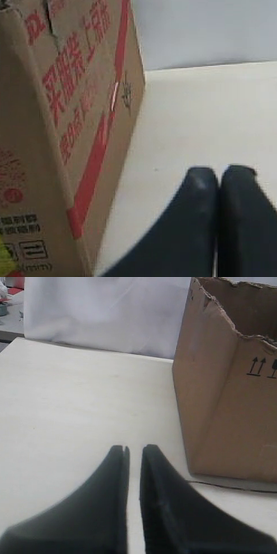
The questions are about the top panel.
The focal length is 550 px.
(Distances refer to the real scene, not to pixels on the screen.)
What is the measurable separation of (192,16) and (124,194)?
0.29m

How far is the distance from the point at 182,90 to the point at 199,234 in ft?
1.89

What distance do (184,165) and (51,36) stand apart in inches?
8.09

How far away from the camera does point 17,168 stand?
375 millimetres

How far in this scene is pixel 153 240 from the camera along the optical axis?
0.09m

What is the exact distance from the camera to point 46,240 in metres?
0.41

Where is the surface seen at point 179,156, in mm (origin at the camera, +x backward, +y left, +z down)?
(-541, -40, 18)

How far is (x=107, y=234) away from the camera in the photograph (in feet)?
1.53

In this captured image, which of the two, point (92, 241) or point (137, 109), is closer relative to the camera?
point (92, 241)

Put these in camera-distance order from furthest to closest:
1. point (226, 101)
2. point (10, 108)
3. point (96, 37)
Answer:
point (226, 101) > point (96, 37) > point (10, 108)

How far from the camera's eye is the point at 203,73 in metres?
0.69

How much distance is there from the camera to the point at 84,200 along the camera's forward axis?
417 millimetres

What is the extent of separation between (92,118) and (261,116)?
21.3cm

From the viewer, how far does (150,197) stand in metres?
0.49

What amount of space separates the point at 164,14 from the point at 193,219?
63.2 cm

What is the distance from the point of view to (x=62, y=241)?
1.329ft

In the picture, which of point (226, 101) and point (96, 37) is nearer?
point (96, 37)

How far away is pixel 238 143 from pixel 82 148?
186mm

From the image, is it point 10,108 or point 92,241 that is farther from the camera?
point 92,241

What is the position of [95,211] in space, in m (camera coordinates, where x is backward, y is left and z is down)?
(-0.443, 0.032, 0.056)

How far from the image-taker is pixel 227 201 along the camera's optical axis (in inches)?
3.89

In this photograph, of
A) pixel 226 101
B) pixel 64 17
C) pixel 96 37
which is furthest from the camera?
pixel 226 101

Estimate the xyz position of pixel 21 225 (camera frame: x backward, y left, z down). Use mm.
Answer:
(-400, 79, 58)
